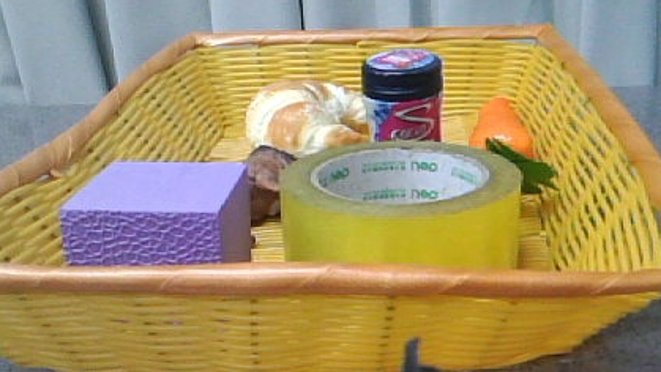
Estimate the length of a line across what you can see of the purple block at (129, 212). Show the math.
Physical span ≈ 7.4 cm
Opposite edges: (60, 212), (248, 212)
Span in pixels = 248 - 60 = 188 px
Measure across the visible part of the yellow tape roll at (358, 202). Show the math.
Physical span ≈ 10.2 cm
Opposite edges: (280, 198), (518, 207)
Span in pixels = √((518 - 280)² + (207 - 198)²) = 238 px
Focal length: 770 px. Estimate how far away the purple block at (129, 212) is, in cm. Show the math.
Distance = focal length × physical span / span in pixels = 770 × 7.4 / 188 = 30.3 cm
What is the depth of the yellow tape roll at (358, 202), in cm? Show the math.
Distance = focal length × physical span / span in pixels = 770 × 10.2 / 238 = 33.0 cm
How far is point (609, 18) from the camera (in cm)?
72.1
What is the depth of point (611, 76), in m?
0.745
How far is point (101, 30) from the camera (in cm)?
76.8
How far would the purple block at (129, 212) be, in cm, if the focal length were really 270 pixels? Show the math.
Distance = focal length × physical span / span in pixels = 270 × 7.4 / 188 = 10.6 cm
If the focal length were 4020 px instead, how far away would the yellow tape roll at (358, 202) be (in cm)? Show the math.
Distance = focal length × physical span / span in pixels = 4020 × 10.2 / 238 = 172.3 cm
